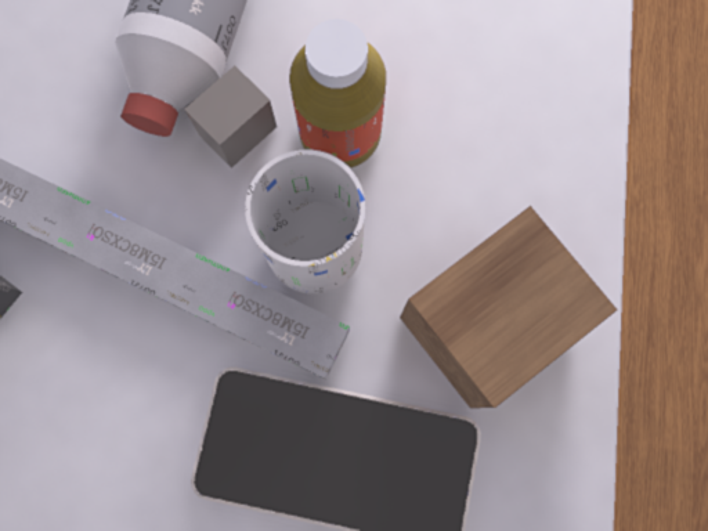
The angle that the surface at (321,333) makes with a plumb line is 90°.
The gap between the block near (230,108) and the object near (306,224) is 0.042 meters.
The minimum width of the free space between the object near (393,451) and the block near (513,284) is 0.006 meters.
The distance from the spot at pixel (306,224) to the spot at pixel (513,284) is 0.138 meters.
